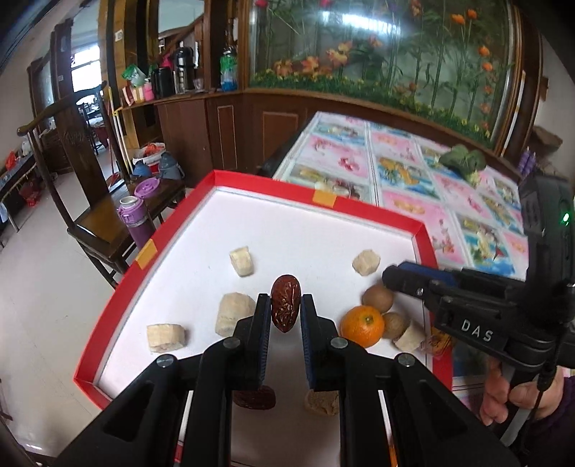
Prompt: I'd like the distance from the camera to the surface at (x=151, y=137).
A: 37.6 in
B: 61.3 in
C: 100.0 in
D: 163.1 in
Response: B

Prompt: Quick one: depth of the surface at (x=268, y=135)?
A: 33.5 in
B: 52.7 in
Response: B

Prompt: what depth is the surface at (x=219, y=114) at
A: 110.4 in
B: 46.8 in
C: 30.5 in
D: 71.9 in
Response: B

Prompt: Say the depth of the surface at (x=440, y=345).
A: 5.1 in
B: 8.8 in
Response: A

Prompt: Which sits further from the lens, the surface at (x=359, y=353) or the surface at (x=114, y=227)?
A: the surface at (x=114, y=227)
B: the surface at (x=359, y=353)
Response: A

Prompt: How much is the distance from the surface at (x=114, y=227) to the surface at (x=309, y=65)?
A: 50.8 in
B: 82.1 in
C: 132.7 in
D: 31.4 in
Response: A

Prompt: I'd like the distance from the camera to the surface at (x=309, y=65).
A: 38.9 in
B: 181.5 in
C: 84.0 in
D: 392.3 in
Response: A

